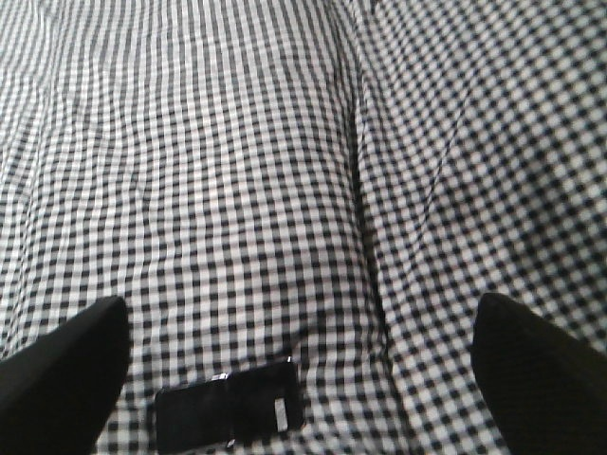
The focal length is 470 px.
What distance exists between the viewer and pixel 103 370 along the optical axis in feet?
0.337

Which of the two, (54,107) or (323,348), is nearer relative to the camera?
(323,348)

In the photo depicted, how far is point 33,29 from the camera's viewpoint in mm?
1031

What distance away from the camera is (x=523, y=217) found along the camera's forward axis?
603mm

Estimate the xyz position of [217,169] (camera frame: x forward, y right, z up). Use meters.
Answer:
(0.630, -0.120, 0.057)

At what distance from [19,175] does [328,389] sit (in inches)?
21.82

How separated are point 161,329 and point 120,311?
1.604ft

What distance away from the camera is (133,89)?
0.792 m

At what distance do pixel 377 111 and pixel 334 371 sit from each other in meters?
0.426

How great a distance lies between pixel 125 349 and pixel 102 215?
58.0cm

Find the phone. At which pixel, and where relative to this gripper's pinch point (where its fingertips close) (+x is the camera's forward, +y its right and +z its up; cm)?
(227, 414), offset (37.3, -8.4, -18.3)

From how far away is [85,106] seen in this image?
2.594 feet

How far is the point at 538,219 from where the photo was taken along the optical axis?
0.594 meters

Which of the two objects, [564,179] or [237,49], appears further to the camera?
[237,49]

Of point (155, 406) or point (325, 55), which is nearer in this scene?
point (155, 406)

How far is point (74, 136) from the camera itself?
701 millimetres

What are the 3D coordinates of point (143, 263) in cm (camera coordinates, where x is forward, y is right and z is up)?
(60.8, -21.1, -6.7)

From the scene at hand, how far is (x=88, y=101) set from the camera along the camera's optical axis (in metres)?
0.796
